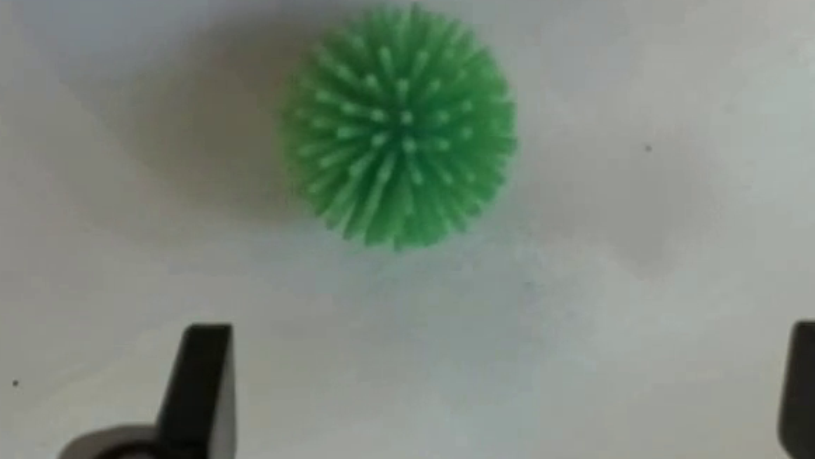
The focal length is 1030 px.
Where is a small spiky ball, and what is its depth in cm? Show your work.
Location: (400, 111)
Opposite edges: (315, 212), (481, 46)
Span in the image = √((481 - 315)² + (212 - 46)²) = 235 px
True span ≈ 3.8 cm
Distance = focal length × true span / span in the image = 1030 × 3.8 / 235 = 16.7 cm
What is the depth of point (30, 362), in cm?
20.1
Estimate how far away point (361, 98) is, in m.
0.16
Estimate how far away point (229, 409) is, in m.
0.14
